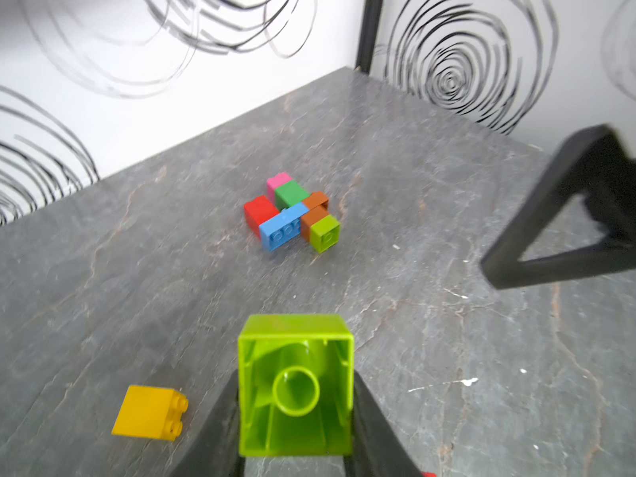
depth of the yellow brick located at x=149, y=412 - 0.198m
depth of the lime brick located at x=295, y=384 - 0.076m
depth of the point at x=541, y=111 - 0.508m
depth of the point at x=248, y=82 - 0.495m
depth of the point at x=539, y=98 - 0.502m
depth of the point at x=134, y=195 - 0.374m
depth order the point at x=301, y=286 vs the point at x=600, y=140 - farther - the point at x=301, y=286
depth of the point at x=574, y=159 - 0.131m
